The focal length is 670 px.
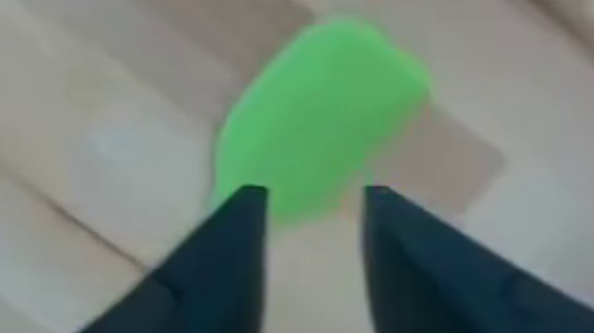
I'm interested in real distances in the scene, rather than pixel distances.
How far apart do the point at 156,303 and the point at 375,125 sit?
129mm

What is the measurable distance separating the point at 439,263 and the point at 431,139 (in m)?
0.114

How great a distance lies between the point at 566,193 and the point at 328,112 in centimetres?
7.1

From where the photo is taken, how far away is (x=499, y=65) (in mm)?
182

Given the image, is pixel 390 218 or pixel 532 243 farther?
pixel 532 243

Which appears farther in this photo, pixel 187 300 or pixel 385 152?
pixel 385 152

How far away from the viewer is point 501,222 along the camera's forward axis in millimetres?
199

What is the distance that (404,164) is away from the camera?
194mm

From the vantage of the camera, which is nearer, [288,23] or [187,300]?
[187,300]

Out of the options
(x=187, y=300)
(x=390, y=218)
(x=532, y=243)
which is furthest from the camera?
(x=532, y=243)

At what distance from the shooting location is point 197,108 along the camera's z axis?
190 millimetres

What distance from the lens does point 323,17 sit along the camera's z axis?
0.585ft

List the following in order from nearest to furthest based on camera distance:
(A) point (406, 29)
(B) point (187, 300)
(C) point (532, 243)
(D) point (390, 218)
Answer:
(B) point (187, 300) → (D) point (390, 218) → (A) point (406, 29) → (C) point (532, 243)

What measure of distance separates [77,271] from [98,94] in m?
0.059

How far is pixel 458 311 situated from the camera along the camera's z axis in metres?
0.071

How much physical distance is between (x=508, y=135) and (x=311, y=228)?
2.43 inches

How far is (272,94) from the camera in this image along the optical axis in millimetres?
187

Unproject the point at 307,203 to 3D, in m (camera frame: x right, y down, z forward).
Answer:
(0.003, 0.011, 0.199)

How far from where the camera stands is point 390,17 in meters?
0.178

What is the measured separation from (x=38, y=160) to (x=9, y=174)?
0.011 meters

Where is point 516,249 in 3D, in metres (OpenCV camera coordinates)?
(0.064, 0.024, 0.202)

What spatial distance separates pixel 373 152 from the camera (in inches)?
7.57

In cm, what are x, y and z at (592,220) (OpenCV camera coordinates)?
(8.4, 1.5, 19.7)
